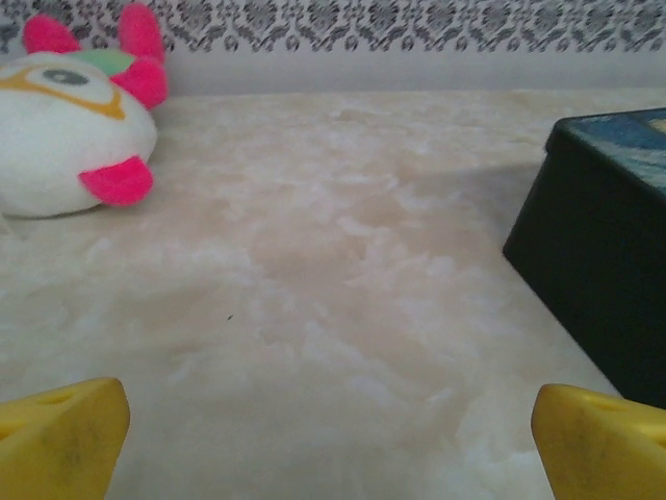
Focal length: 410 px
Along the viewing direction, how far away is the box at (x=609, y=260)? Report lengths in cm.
18.3cm.
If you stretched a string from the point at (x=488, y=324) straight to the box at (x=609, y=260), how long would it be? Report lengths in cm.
6.3cm.
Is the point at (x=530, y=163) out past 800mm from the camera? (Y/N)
N.
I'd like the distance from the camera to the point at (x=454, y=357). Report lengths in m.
0.200m.
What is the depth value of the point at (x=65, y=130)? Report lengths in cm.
21.8cm.
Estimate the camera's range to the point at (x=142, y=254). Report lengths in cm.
24.1cm.
